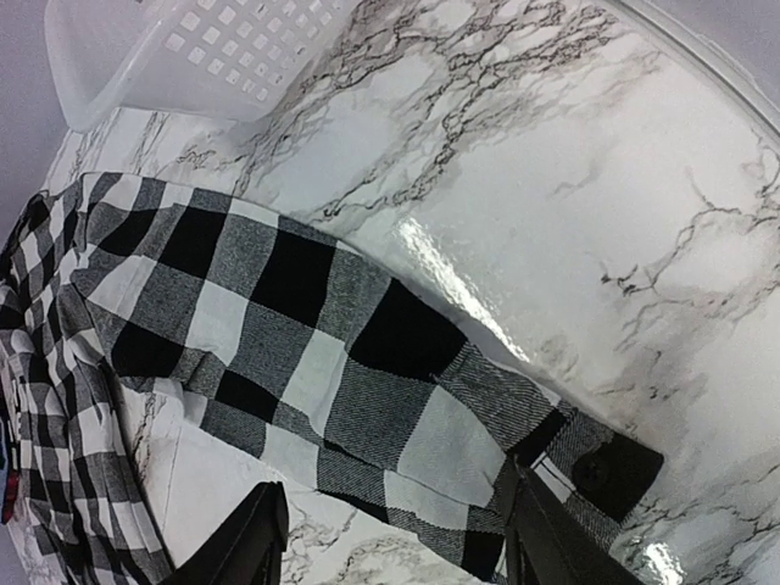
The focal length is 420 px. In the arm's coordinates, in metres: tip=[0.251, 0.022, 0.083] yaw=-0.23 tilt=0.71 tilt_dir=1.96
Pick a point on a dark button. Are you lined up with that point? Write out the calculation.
Dark button: pixel (591, 469)
Where the gripper would land if it went straight down: (454, 443)
Error right in the picture ≈ 0.051 m
Error up in the picture ≈ -0.010 m
Picture right, in the arm's axes = (cos(yaw), sin(yaw)) = (cos(-0.23), sin(-0.23)) = (0.974, -0.228)
Picture up, in the arm's axes = (-sin(yaw), cos(yaw)) = (0.228, 0.974)
Move = error right × picture right + error up × picture up = 0.051 × (0.974, -0.228) + (-0.010) × (0.228, 0.974) = (0.047, -0.021) m
Goal = tip + move = (0.251, 0.022) + (0.047, -0.021) = (0.298, 0.001) m
Distance to move = √(0.047² + (-0.021)²) = 0.051 m
Lined up (within 0.02 m)? 0.051 ≥ 0.02, so no
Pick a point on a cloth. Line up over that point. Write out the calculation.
Cloth: pixel (148, 285)
Where the gripper would land if it went straight down: (454, 443)
Error right in the picture ≈ -0.180 m
Error up in the picture ≈ 0.069 m
Picture right, in the arm's axes = (cos(yaw), sin(yaw)) = (cos(-0.23), sin(-0.23)) = (0.974, -0.228)
Picture up, in the arm's axes = (-sin(yaw), cos(yaw)) = (0.228, 0.974)
Move = error right × picture right + error up × picture up = -0.180 × (0.974, -0.228) + 0.069 × (0.228, 0.974) = (-0.160, 0.108) m
Goal = tip + move = (0.251, 0.022) + (-0.160, 0.108) = (0.091, 0.130) m
Distance to move = √((-0.160)² + 0.108²) = 0.193 m
Lined up before the move (within 0.02 m)? 0.193 ≥ 0.02, so no
